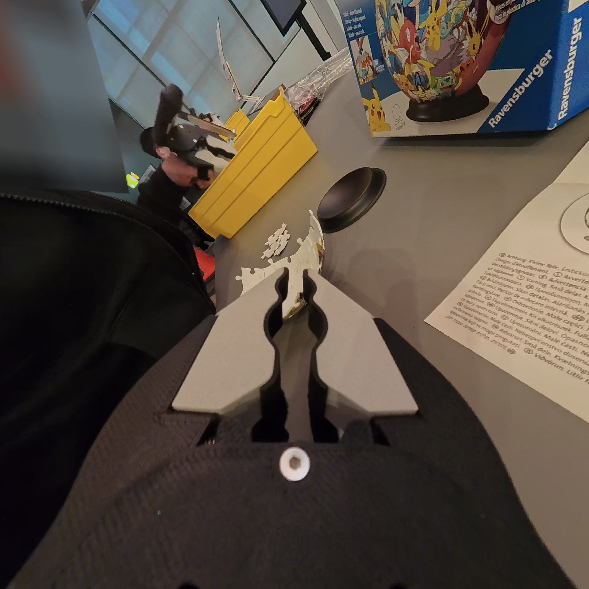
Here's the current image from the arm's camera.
| dist the instruction sheet at 525,286 to the dark jacket at 95,286 | 32.8 cm |
| the surface at 225,562 depth value | 3.8 cm |
| range to the instruction sheet at 525,286 | 12.2 cm |
| the surface at 563,313 distance to camera | 10.8 cm |
| foreground pick, the surface at 243,67 vs the dark jacket at 95,286 | the dark jacket at 95,286 |
